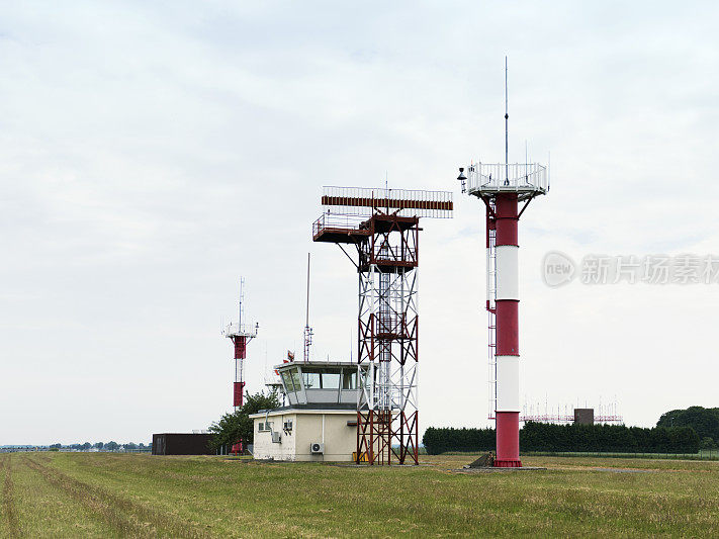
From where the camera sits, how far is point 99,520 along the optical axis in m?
27.0

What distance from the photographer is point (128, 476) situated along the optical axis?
5288 centimetres

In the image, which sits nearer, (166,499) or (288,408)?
(166,499)

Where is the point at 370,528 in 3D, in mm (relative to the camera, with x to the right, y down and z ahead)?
(312, 7243, 24749)

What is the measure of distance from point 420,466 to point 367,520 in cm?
3762

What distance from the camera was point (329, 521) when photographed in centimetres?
2676

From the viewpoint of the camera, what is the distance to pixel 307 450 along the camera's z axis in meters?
70.3

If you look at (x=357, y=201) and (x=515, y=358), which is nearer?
(x=515, y=358)

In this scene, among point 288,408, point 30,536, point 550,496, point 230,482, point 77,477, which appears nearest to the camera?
point 30,536

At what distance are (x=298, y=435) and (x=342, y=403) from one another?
520 centimetres

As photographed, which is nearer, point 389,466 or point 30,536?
point 30,536

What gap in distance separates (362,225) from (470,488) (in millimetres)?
36312

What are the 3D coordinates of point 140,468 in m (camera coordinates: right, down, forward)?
(-15.75, 14.30, 63.58)

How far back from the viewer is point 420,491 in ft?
118

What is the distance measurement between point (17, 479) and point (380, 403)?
2708cm

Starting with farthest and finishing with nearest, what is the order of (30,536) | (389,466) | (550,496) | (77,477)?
(389,466) → (77,477) → (550,496) → (30,536)

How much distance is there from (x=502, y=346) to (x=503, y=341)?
34cm

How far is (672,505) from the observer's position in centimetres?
2917

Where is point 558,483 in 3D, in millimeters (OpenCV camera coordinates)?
(9199, 9898, 40797)

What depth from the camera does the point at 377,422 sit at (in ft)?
224

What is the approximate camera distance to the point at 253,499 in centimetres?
3496

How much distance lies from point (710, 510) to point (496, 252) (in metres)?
32.1

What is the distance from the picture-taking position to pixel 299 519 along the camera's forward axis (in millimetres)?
27447
